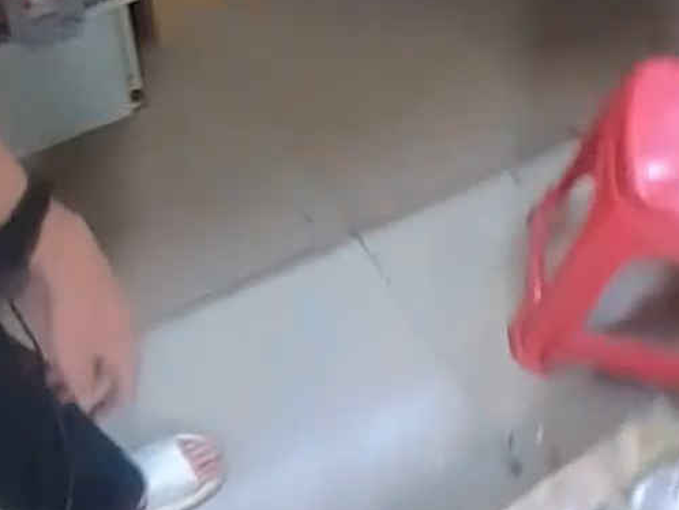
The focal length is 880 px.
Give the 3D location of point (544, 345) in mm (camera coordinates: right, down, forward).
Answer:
(314, 138, 1383)

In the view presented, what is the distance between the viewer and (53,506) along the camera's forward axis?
3.255 ft

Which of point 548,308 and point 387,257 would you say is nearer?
point 548,308

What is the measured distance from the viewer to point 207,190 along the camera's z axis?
62.27 inches

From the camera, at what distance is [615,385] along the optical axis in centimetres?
140.6

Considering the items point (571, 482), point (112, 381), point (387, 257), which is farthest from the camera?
point (387, 257)

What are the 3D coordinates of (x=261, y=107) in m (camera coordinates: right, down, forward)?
(-0.148, -0.278, 1.630)

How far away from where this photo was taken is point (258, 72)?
1628 mm

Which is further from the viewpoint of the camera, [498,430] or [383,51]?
[383,51]

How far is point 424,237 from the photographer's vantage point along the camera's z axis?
5.220 feet

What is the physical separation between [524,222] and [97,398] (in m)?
1.063

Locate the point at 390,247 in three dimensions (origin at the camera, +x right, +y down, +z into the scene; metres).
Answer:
(0.090, -0.015, 1.593)

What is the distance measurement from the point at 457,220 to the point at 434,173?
3.90 inches

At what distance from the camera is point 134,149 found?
1.577 m

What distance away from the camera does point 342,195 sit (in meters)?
1.625

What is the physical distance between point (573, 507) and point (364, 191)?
67.1 centimetres

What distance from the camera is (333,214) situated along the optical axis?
1.611m

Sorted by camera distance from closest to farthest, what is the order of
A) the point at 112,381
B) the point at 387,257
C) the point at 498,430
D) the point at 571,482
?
1. the point at 112,381
2. the point at 571,482
3. the point at 498,430
4. the point at 387,257

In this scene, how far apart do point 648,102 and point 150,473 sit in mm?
858

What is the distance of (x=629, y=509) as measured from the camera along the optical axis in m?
1.190

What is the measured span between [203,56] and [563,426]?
0.899m

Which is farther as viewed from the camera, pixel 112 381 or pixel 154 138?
pixel 154 138

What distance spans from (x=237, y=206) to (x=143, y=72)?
30.4 centimetres
